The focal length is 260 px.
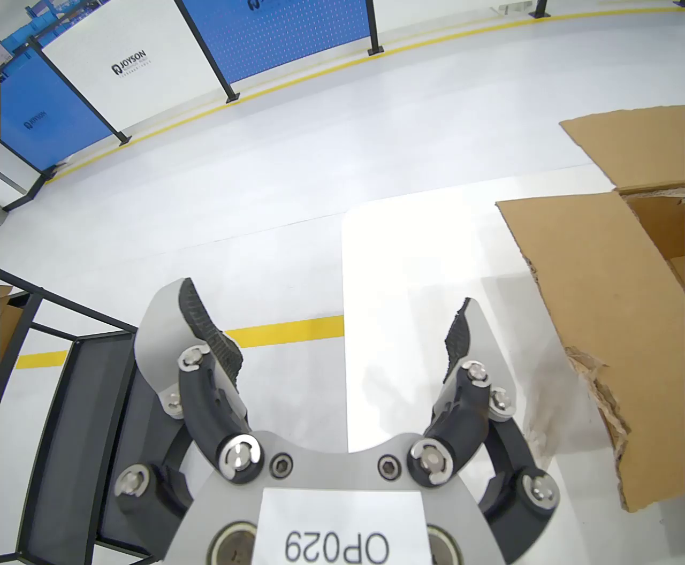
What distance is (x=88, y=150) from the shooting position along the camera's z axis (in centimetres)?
255.7

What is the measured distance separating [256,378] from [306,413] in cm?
26.7

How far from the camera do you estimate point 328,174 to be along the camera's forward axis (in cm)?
153.2

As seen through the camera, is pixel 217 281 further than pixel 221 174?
No

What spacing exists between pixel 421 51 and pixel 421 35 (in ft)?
0.97

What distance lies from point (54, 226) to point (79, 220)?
352mm

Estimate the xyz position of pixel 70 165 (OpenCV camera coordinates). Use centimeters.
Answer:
(-300.3, -141.5, 268.8)

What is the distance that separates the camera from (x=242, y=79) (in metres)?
2.24

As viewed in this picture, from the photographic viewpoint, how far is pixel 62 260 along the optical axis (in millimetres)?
1817

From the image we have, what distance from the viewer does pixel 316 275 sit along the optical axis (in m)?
1.23

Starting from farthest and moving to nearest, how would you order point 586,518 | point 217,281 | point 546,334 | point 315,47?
point 315,47
point 217,281
point 546,334
point 586,518

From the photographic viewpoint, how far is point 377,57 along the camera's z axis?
2.08 m

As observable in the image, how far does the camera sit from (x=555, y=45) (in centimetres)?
163.1

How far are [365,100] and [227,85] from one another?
1380 mm

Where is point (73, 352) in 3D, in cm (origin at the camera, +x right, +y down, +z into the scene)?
(-96.8, 23.8, 89.2)

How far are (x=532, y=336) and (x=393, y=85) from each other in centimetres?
216.2

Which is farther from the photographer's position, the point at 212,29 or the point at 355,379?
the point at 212,29

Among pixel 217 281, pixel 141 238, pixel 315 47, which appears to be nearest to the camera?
pixel 217 281

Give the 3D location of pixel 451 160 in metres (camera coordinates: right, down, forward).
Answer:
(0.645, -0.695, 1.361)

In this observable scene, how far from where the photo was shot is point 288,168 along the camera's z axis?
164.8 centimetres

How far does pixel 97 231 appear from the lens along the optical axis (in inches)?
73.49

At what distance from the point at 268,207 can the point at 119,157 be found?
6.932 ft
